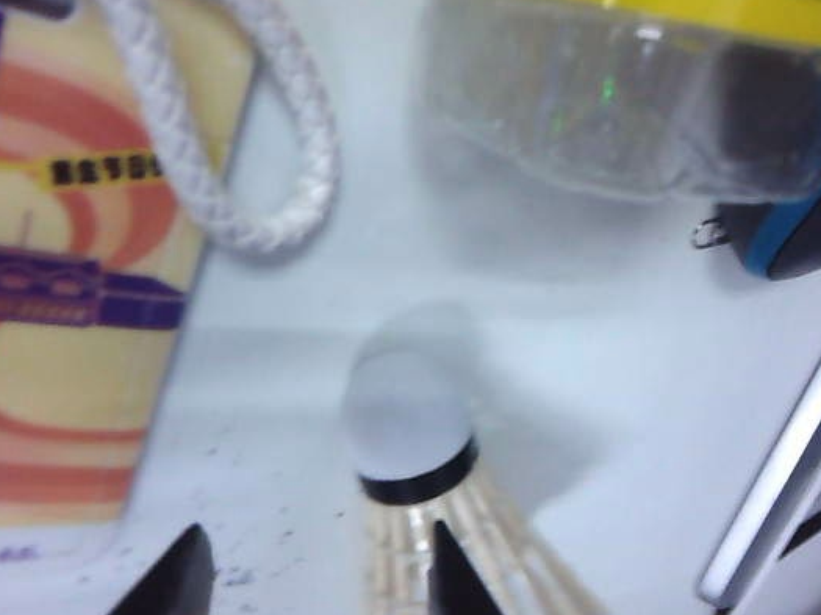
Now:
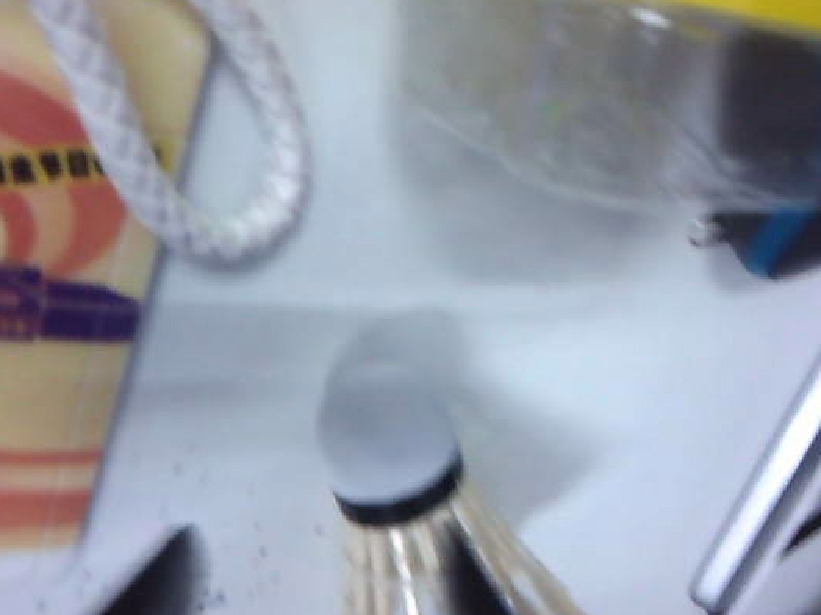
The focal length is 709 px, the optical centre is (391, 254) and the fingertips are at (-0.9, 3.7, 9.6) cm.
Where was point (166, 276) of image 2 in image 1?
[208, 269]
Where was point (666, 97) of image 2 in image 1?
[666, 104]
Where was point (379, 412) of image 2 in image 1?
[400, 399]
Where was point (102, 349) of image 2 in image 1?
[150, 336]
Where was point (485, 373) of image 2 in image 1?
[497, 365]
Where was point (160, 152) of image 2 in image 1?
[212, 155]
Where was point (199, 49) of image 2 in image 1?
[246, 64]
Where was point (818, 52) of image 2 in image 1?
[802, 63]
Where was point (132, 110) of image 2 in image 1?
[190, 118]
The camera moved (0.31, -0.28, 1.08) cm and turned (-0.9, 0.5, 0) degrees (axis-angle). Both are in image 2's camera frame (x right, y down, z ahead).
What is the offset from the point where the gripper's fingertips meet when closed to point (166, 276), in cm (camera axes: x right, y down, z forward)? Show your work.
In image 1: (208, 269)
Lens distortion: small
Corrected for the turn = (208, 269) rotated by (0.9, -0.5, 0) degrees = (201, 258)
Disparity in x = 201 - 166 = 35 px
Pixels from centre = 201 - 391 = -190 px
Depth = (focal length · move right - pixels from centre · move ahead) / disparity = (709 · 0.31 - (-190) · 1.08) / 35 = (219.79 - (-205.2)) / 35 = 424.99 / 35 = 12.1 cm
Right of the camera = (x - centre x) · depth / focal length = (166 - 391) · 12.1 / 709 = -3.8 cm
Down from the camera = (y - centre y) · depth / focal length = (276 - 254) · 12.1 / 709 = 0.4 cm
Offset = (right, down, depth) - fingertips = (-3.8, 0.4, 12.1) - (-0.9, 3.7, 9.6) = (-2.9, -3.3, 2.5) cm
Between the fingers? no
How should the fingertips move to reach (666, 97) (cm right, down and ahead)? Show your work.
In image 1: (666, 104)
Lens distortion: small
Corrected for the turn = (666, 104) rotated by (0.9, -0.5, 0) degrees = (660, 93)
Disparity in x = 660 - 666 = -6 px, too small to triangulate
Estimated depth ≈ 8.2 cm
Right of the camera = (x - centre x) · depth / focal length = (666 - 391) · 8.2 / 709 = 3.2 cm
Down from the camera = (y - centre y) · depth / focal length = (97 - 254) · 8.2 / 709 = -1.8 cm
Offset = (right, down, depth) - fingertips = (3.2, -1.8, 8.2) - (-0.9, 3.7, 9.6) = (4.1, -5.5, -1.4) cm
Between the fingers? no
